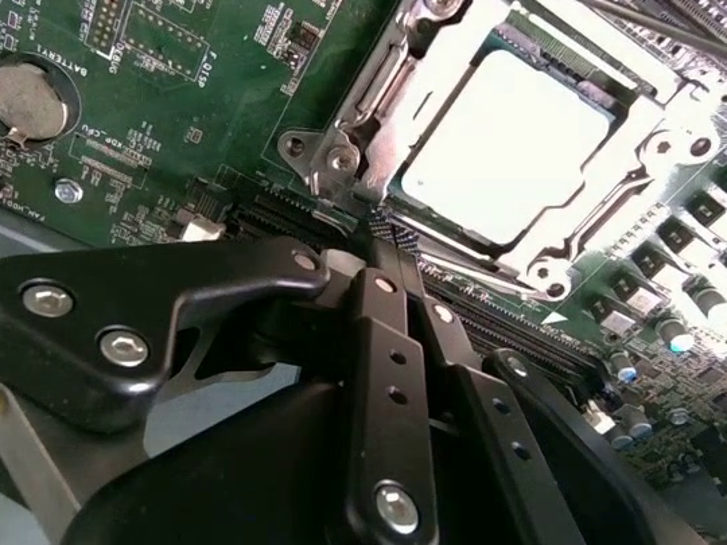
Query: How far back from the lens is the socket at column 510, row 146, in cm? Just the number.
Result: 14
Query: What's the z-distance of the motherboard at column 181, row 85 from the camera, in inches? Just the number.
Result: 5
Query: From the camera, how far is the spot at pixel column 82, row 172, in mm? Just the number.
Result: 151
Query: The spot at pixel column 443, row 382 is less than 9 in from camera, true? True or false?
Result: True
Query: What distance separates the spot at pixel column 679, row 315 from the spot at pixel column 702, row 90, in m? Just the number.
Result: 0.08
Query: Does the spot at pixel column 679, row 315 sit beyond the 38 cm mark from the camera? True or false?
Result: False
